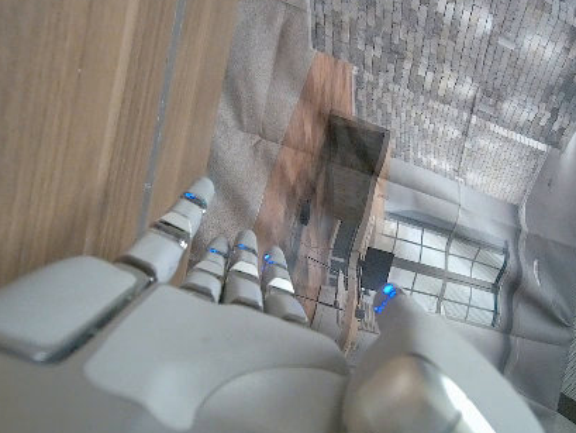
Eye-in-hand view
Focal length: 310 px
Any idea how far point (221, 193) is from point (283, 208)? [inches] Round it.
4 inches

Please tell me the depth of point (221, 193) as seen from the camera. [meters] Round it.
0.55 meters

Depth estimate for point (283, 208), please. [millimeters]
564 millimeters

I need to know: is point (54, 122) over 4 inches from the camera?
yes

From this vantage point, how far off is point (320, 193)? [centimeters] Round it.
57 centimeters

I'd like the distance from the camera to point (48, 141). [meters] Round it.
0.14 meters

